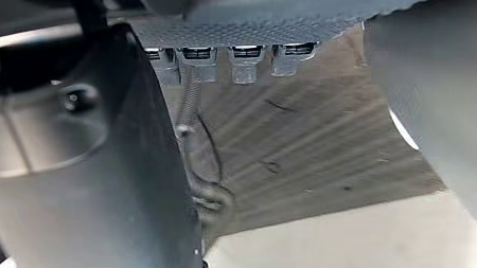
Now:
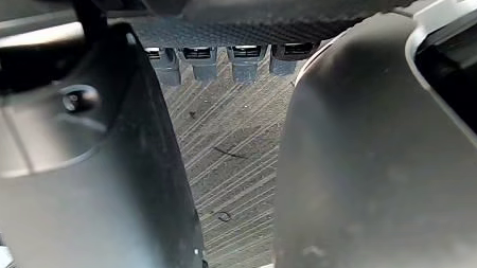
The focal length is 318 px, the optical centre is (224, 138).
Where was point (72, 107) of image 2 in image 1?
on the gripper
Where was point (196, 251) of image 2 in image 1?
on the gripper
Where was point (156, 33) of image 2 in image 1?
on the gripper
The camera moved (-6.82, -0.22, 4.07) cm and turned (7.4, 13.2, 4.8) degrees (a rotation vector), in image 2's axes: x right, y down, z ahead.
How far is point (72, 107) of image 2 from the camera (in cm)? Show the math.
In image 1: it moves with the camera, so can't triangulate
Estimated depth: about 4.6 cm
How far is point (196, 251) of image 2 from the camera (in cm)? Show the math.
In image 1: it moves with the camera, so can't triangulate
Estimated depth: about 7.9 cm
